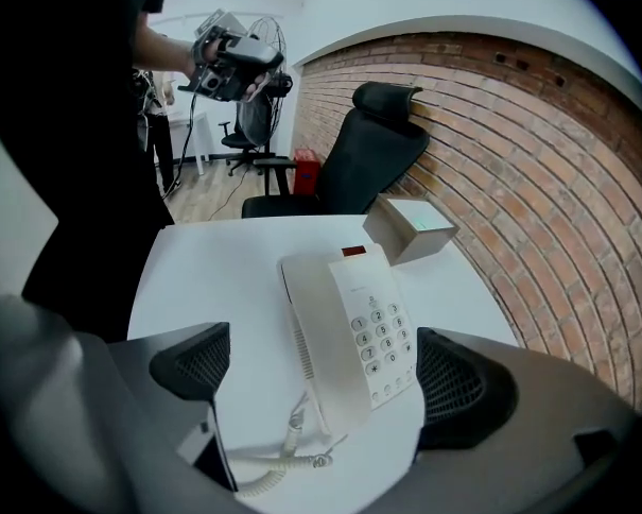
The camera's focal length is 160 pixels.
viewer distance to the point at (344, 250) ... 0.228 m
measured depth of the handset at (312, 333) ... 0.146 m
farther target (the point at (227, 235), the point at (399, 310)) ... the point at (227, 235)
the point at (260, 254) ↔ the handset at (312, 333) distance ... 0.187 m
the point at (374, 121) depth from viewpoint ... 0.553 m
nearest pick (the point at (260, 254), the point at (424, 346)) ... the point at (424, 346)
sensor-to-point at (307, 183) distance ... 1.341 m
